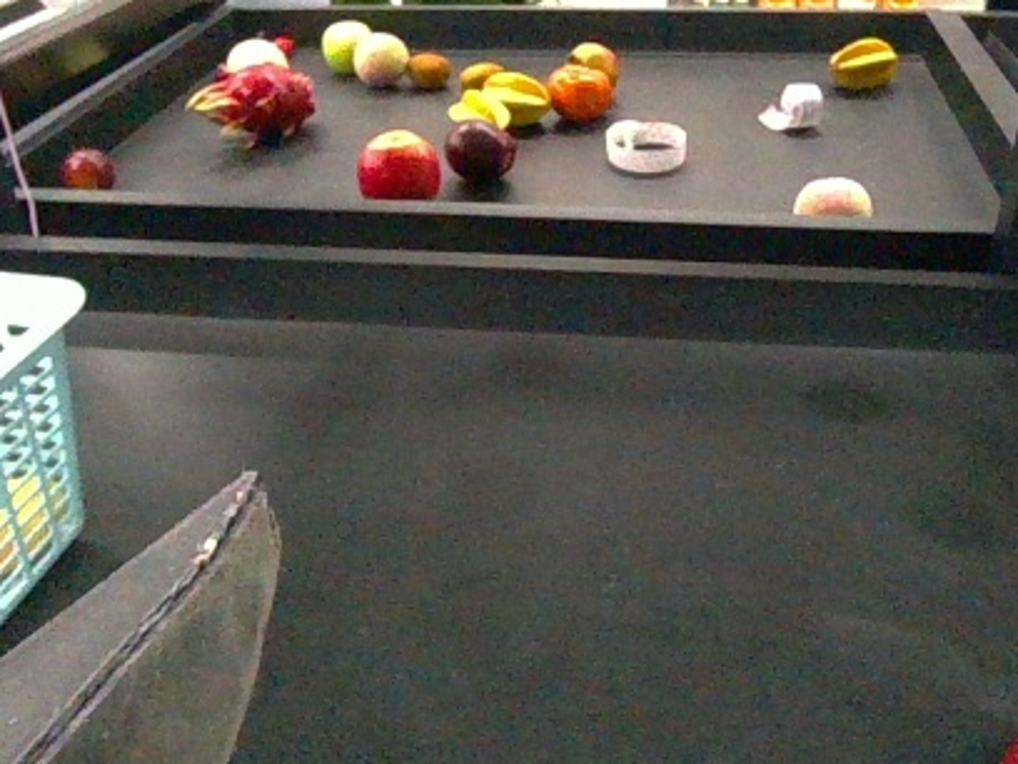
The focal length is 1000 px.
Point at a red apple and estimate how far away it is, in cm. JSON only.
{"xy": [395, 168], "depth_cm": 106.9}
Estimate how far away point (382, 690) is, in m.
0.590
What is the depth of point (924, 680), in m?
0.590
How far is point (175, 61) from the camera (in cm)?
142.3
